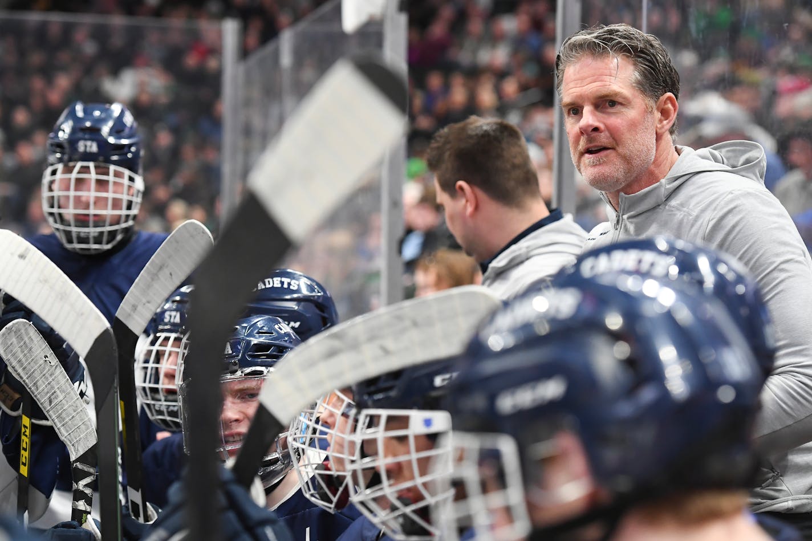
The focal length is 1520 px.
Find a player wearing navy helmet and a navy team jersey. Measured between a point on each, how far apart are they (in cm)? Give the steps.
Player wearing navy helmet: pixel (97, 202), depth ≈ 322.3 cm
Navy team jersey: pixel (103, 267), depth ≈ 323.6 cm
Gap across the image ≈ 13.6 cm
Depth gap = 323.6 - 322.3 = 1.3 cm
Total distance = √(gap across the image² + depth gap²) = √(13.6² + 1.3²) = 13.7 cm
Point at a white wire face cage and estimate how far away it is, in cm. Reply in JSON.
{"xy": [400, 468], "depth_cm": 192.5}
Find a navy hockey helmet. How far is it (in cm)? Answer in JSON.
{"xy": [686, 275], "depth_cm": 168.6}
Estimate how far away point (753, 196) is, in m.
2.296
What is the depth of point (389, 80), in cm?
157.1
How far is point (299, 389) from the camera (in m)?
1.854
